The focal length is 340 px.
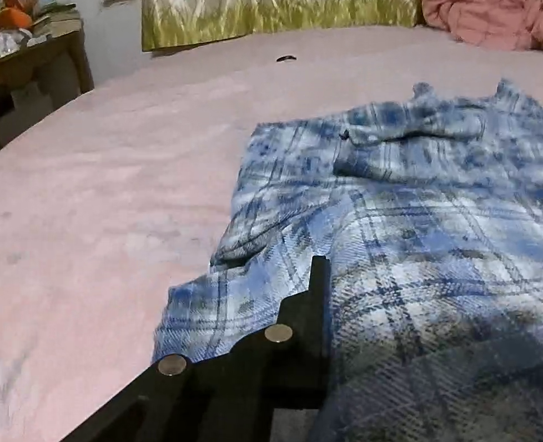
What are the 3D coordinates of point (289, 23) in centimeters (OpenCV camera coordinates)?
(5.0, -78.7, 121.1)

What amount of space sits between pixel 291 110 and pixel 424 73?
0.984ft

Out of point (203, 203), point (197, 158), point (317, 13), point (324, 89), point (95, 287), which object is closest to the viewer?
point (95, 287)

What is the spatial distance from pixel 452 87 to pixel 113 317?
0.563 metres

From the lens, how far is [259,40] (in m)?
1.082

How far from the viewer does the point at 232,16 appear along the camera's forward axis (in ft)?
3.863

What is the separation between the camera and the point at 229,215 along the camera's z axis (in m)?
0.272

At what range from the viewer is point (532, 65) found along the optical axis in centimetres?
59.0

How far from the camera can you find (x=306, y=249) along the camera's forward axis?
0.162 m

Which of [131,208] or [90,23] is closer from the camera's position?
[131,208]

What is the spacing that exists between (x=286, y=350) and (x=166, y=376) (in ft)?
0.099

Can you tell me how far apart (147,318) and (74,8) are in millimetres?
1714

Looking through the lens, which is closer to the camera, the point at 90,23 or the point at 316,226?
the point at 316,226

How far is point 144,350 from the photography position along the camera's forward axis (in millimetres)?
176

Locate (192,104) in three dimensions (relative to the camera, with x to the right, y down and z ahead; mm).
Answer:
(-140, -192, 550)

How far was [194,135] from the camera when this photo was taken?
43.1 cm

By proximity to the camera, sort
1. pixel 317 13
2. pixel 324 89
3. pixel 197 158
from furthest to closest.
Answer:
pixel 317 13 → pixel 324 89 → pixel 197 158

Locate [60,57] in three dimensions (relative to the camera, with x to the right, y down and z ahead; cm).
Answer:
(-103.2, -70.3, 124.9)

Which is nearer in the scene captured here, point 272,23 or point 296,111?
point 296,111

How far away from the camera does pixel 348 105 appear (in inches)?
17.71

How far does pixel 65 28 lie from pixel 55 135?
1.053 metres

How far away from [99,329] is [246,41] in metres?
1.130

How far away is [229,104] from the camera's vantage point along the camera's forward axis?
52.3cm
